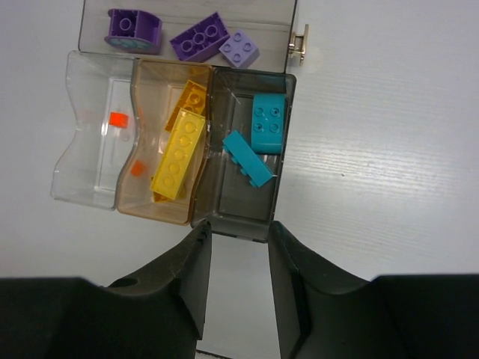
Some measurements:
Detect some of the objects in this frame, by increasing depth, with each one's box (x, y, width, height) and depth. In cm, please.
1. teal toy brick: [251, 93, 34, 62], 29.5 cm
2. teal toy brick: [223, 131, 50, 56], 30.9 cm
3. purple toy brick: [219, 30, 41, 39], 31.8 cm
4. purple toy brick: [105, 9, 57, 46], 32.0 cm
5. yellow toy brick: [150, 108, 55, 92], 32.1 cm
6. purple toy brick: [170, 12, 60, 50], 32.1 cm
7. clear plastic bin: [79, 0, 217, 73], 33.3 cm
8. yellow toy brick: [165, 80, 42, 52], 33.6 cm
9. clear plastic bin: [117, 60, 96, 164], 33.6 cm
10. clear plastic bin: [192, 68, 104, 174], 34.5 cm
11. clear plastic bin: [51, 52, 84, 157], 36.1 cm
12. clear plastic box: [52, 0, 253, 242], 36.5 cm

